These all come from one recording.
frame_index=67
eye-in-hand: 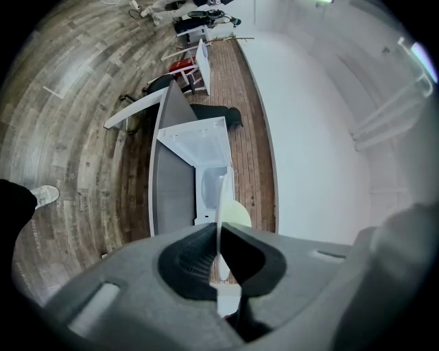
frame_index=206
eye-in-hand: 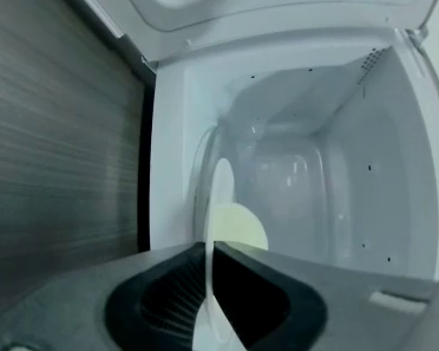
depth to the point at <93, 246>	10 cm
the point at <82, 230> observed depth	9 cm
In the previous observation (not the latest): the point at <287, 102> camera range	103 cm
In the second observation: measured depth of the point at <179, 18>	10 cm
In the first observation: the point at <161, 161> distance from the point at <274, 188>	109 cm
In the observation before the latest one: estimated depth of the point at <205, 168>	70 cm
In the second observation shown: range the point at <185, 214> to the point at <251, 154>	27 cm
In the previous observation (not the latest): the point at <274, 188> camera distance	105 cm
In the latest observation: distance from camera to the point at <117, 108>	12 cm
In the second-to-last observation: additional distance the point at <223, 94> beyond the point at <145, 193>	25 cm
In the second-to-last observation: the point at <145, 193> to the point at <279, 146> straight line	161 cm
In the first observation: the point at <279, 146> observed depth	98 cm
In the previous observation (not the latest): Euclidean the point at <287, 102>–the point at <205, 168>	135 cm
